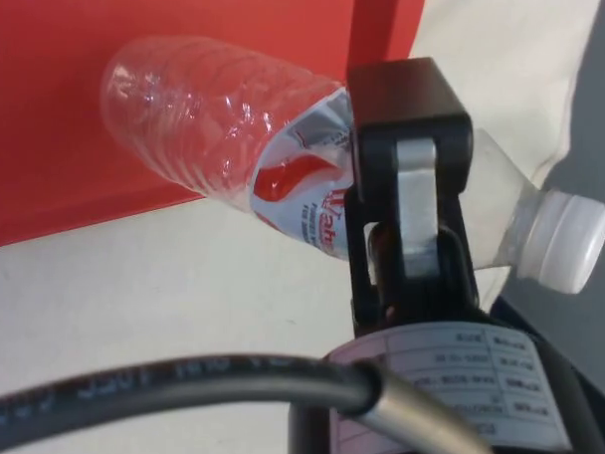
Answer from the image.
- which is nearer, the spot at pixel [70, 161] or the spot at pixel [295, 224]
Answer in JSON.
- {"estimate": "spot at pixel [295, 224]"}
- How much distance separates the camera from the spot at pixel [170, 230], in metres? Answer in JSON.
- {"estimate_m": 0.431}
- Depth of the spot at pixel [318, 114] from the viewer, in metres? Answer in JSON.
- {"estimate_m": 0.221}
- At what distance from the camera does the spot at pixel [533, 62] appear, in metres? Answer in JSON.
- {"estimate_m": 0.512}
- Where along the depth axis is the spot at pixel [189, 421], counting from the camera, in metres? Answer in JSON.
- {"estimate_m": 0.570}
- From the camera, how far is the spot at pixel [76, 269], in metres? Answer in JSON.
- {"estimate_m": 0.412}
